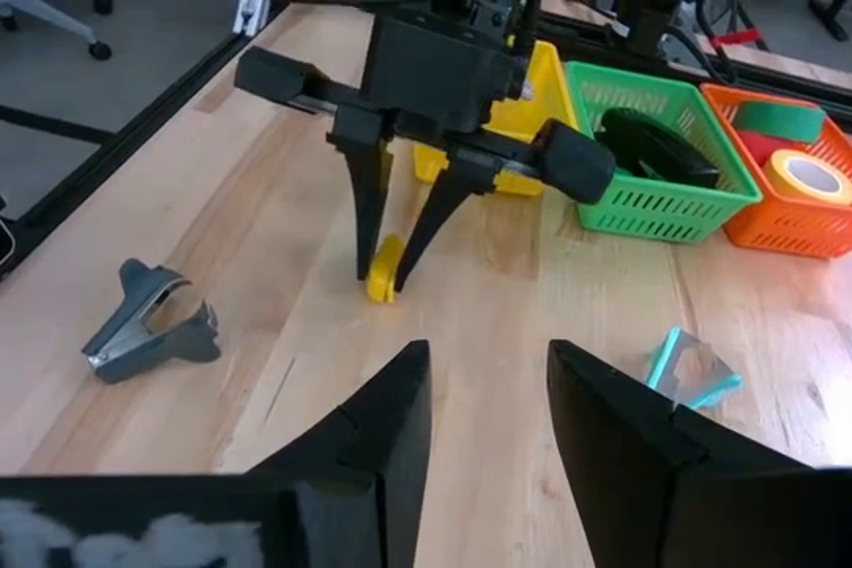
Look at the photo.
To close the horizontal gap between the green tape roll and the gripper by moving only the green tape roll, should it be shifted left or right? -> left
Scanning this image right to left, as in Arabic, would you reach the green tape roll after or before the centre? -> before
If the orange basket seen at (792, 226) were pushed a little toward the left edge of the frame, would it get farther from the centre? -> no
